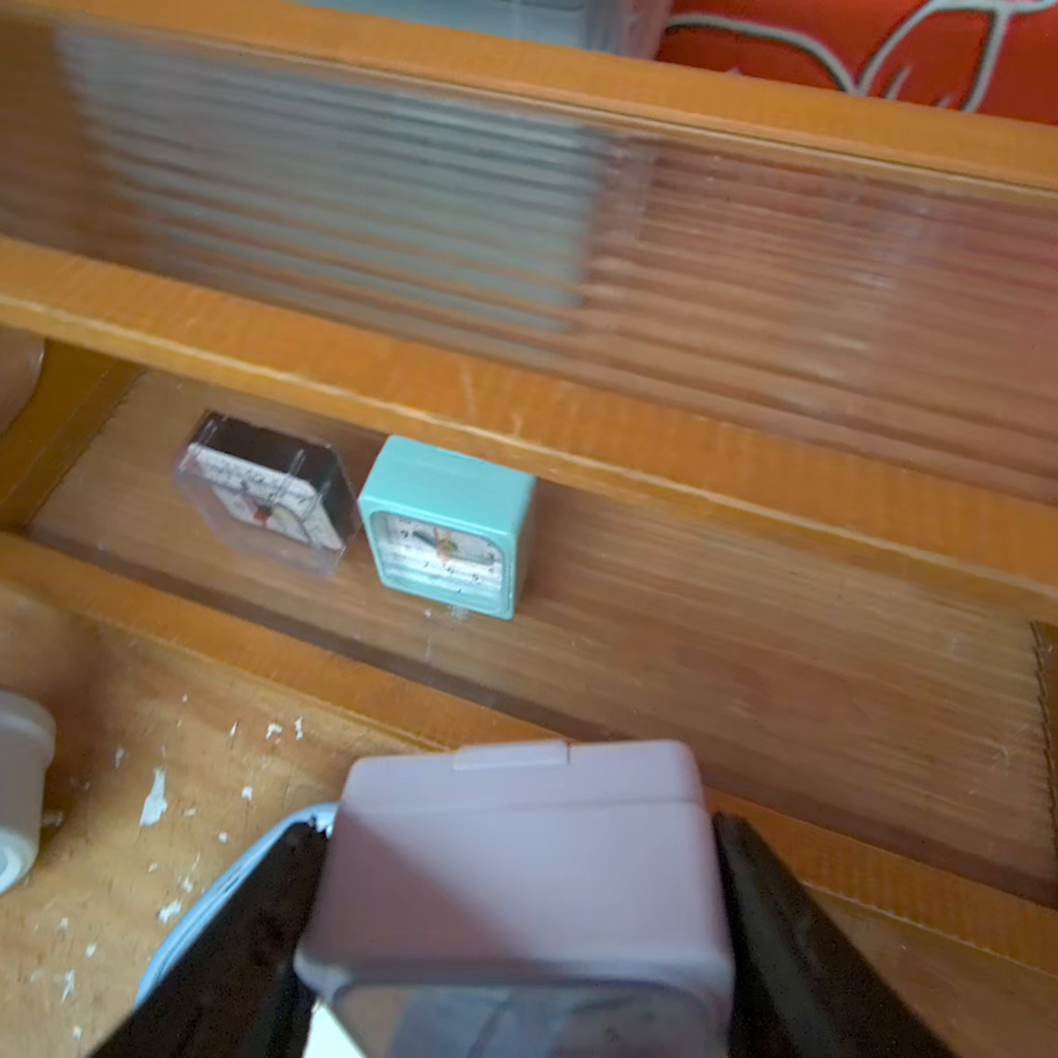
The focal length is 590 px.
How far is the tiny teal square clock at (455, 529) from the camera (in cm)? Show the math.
True size ≈ 6.3 cm
Edge pixels: (358, 502), (526, 549)
Size in the image = √((526 − 358)² + (549 − 502)²) = 174 px
Depth = focal length × true size ÷ size in the image = 590 × 6.3 ÷ 174 = 21.4 cm
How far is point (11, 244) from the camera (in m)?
0.15
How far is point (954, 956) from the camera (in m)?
0.21
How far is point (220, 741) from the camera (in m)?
0.25
